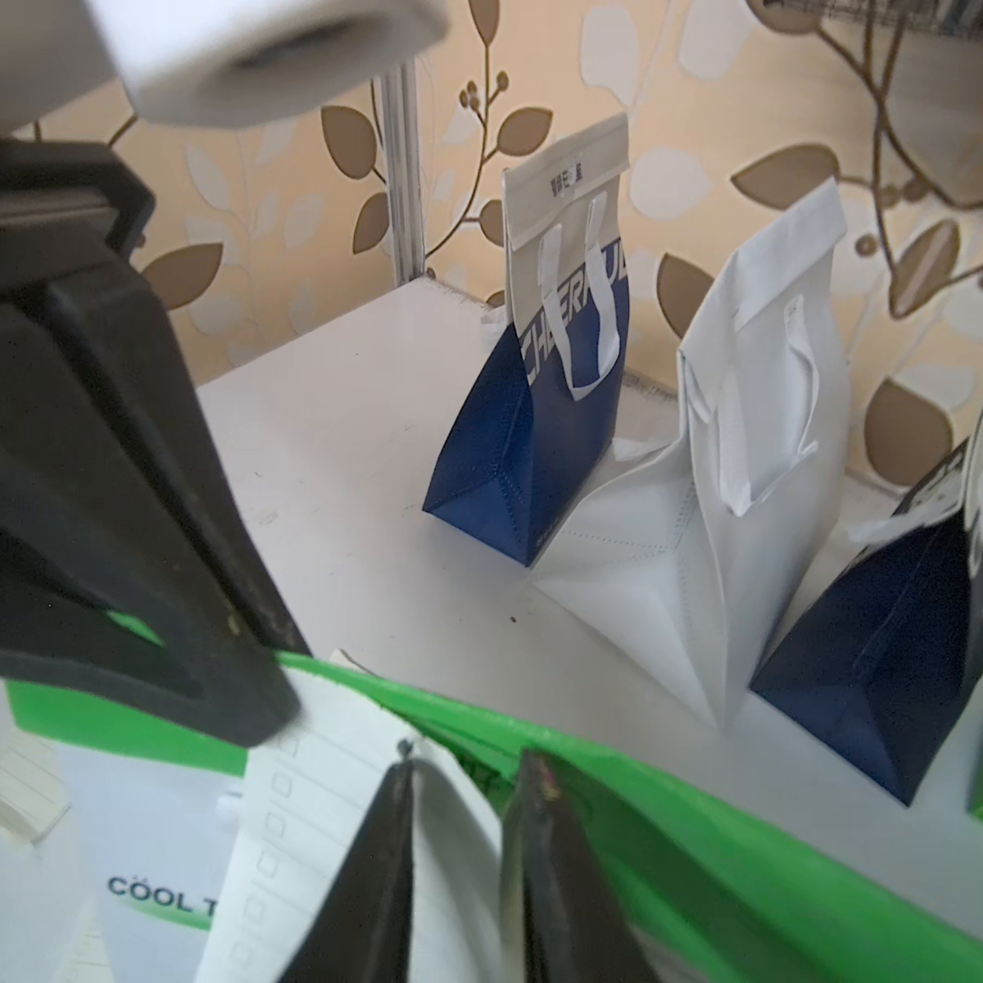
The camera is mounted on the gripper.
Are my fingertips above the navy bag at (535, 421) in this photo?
no
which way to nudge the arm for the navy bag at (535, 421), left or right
right
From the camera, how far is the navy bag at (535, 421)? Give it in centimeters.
37.6
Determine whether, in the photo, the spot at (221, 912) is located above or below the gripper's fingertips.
below
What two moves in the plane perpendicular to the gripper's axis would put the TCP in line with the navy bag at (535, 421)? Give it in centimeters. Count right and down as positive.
[5.0, 4.6]
